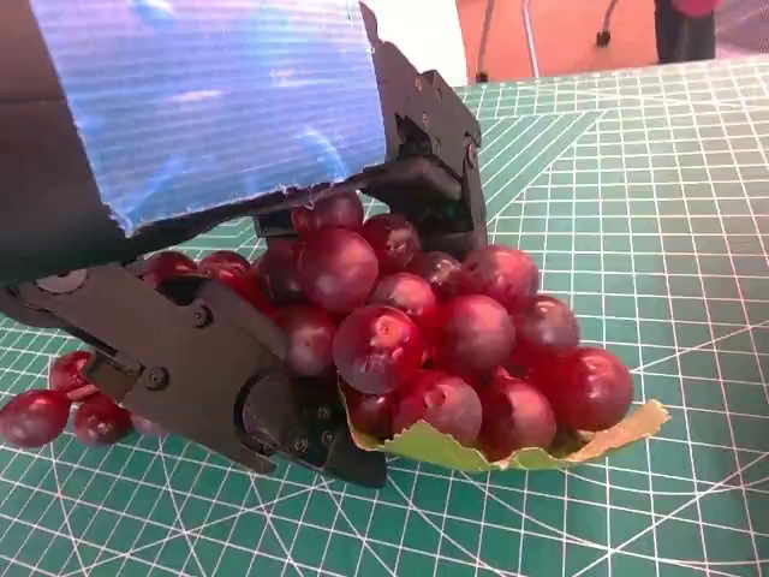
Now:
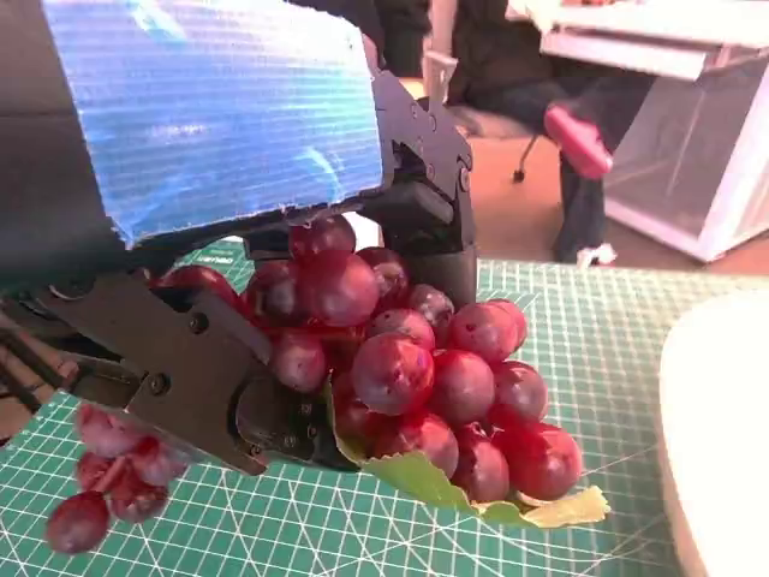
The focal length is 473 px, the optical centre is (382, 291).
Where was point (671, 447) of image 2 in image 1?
out of view
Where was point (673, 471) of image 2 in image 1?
out of view
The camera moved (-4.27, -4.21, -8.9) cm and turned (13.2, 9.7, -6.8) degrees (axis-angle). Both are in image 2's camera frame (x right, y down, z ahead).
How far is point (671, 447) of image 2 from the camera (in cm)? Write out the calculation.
In image 1: out of view, so can't triangulate
Depth by eye ~ 18.6 cm
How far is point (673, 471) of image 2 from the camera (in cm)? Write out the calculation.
In image 1: out of view, so can't triangulate
Depth by eye ~ 17.8 cm
